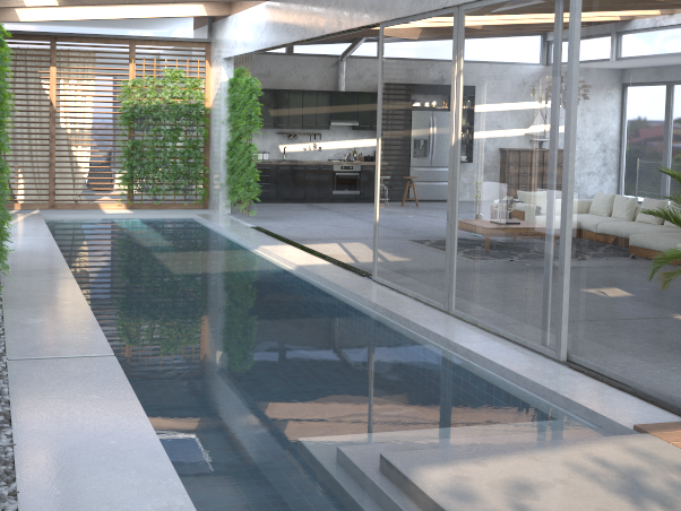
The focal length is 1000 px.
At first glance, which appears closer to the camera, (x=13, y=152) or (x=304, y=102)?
(x=13, y=152)

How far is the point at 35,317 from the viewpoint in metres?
8.21

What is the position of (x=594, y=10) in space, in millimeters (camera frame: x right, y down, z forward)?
(1764, -1707, 7029)

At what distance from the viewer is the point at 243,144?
16.6m

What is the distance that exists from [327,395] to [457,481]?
71.0 inches

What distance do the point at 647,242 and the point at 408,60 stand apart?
12.9 feet

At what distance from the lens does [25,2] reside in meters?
13.4

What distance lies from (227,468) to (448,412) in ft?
5.55

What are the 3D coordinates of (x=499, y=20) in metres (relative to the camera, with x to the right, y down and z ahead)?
(1.28, -1.90, 8.11)

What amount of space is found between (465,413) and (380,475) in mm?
1284

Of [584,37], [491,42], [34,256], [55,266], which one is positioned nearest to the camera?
[584,37]

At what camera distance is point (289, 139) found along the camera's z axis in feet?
67.6

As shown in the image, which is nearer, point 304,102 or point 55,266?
point 55,266

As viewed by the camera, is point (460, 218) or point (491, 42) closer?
point (491, 42)

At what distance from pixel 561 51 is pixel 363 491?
3.82 m

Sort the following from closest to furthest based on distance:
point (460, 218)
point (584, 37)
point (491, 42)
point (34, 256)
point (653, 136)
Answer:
point (653, 136), point (584, 37), point (491, 42), point (460, 218), point (34, 256)

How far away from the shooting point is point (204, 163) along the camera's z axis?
18405mm

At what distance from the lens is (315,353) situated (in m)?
7.67

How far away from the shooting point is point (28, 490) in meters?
4.49

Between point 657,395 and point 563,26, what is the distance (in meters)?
2.64

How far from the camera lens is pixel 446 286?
9.14m

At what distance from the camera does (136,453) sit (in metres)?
5.04

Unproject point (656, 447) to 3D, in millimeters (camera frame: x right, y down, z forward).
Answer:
(1657, 1002, 5505)
